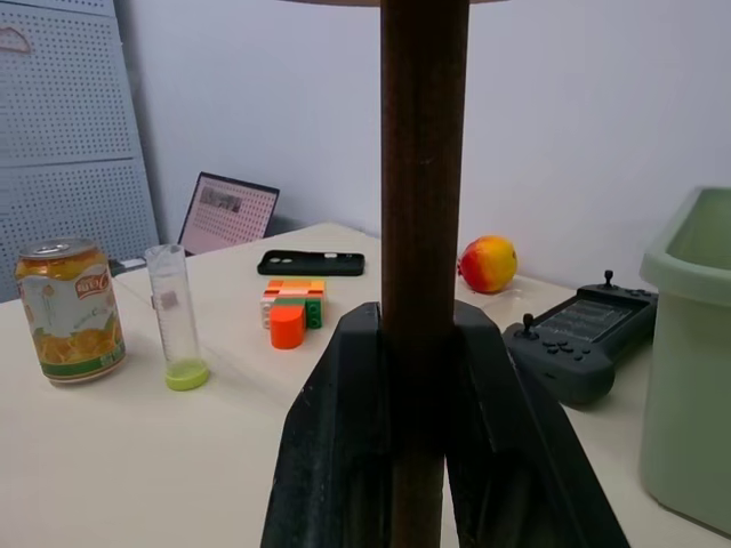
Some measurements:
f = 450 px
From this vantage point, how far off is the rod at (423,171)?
6.8 cm

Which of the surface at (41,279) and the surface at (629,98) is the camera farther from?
The surface at (629,98)

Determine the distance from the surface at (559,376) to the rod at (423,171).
32.1 cm

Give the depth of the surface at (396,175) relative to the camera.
6.9 cm

